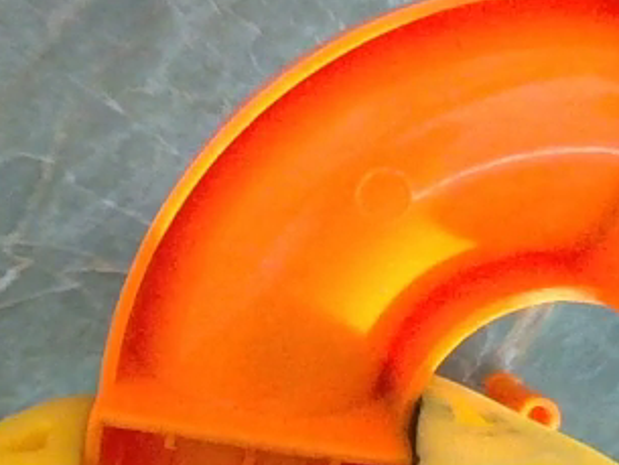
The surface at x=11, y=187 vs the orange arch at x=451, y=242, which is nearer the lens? the orange arch at x=451, y=242
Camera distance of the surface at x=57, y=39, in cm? 15.2 cm
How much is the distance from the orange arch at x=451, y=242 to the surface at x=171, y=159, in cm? 8.6 cm
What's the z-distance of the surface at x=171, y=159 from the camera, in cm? 15.5 cm
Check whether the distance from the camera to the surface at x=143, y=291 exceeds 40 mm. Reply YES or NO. YES
